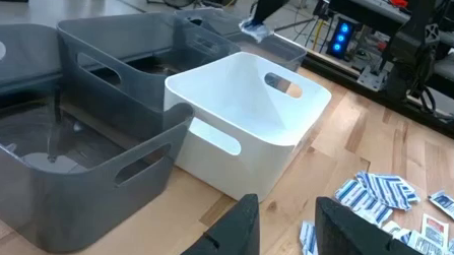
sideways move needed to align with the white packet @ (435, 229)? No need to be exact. 8 inches to the right
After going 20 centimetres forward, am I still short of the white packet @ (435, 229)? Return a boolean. true
